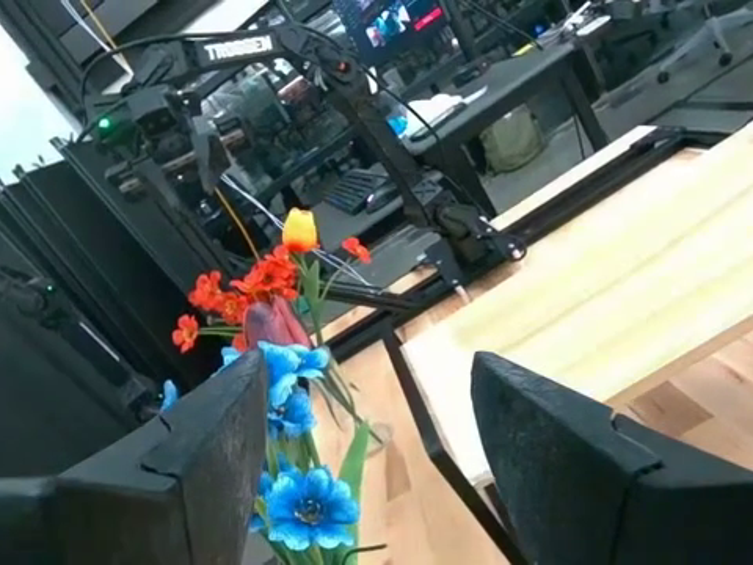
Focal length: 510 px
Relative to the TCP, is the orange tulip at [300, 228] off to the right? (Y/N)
N

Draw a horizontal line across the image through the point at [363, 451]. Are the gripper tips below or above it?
In the image, the gripper tips are above the point at [363, 451].

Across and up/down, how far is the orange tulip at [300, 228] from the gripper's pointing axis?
Aligning the claw with the orange tulip at [300, 228] in the end effector's frame takes 1.7 in left and 3.0 in down.

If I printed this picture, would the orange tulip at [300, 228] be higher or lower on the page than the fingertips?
The orange tulip at [300, 228] is higher in the picture.

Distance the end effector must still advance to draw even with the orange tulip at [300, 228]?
The approach depth from the fingertips to the orange tulip at [300, 228] is about 16.3 in.

